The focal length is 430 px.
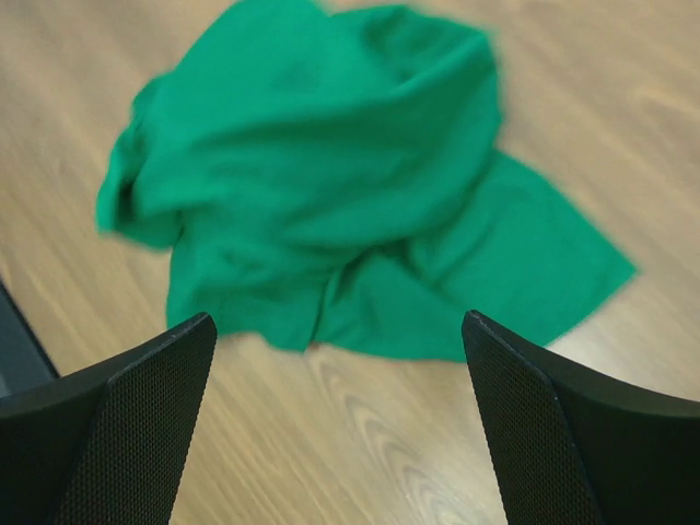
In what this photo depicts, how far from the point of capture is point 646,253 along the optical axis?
0.267 meters

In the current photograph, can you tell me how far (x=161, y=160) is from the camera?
0.763 feet

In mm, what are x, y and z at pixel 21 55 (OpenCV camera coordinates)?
(-312, -197, 400)

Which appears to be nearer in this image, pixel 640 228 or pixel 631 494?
pixel 631 494

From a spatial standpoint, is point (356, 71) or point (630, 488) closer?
point (630, 488)

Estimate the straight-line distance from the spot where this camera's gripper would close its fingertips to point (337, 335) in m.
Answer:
0.150

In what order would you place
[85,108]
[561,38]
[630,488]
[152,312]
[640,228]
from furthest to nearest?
[85,108], [152,312], [561,38], [640,228], [630,488]

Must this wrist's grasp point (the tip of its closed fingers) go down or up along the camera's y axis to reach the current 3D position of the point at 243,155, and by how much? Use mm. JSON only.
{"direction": "up", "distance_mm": 78}

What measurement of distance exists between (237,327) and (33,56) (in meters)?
0.333

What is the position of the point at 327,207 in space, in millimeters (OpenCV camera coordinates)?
(-15, -34, 251)

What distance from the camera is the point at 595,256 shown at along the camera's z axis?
273 millimetres

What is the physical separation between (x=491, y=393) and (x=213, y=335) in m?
0.092

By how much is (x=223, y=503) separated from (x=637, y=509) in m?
0.321

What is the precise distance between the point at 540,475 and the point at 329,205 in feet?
0.616

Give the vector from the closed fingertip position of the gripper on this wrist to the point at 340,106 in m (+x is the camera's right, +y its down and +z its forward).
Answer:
(0.000, -0.100, 0.068)

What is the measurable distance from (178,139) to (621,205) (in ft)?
0.888

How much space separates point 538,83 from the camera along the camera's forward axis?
292 mm

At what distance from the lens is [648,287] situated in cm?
26.6

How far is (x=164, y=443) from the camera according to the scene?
10.9cm

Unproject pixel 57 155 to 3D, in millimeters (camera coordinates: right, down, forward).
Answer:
(-265, -98, 380)

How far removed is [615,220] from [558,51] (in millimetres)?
122

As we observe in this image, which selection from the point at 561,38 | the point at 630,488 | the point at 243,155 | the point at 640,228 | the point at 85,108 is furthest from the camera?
the point at 85,108

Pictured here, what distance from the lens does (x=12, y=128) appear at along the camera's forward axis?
1.294ft

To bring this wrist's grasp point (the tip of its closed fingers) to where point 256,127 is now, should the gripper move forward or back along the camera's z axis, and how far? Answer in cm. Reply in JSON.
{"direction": "forward", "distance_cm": 7.1}

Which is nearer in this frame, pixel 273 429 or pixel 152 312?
pixel 273 429

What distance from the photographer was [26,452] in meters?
0.065

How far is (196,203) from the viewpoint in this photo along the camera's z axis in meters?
0.242
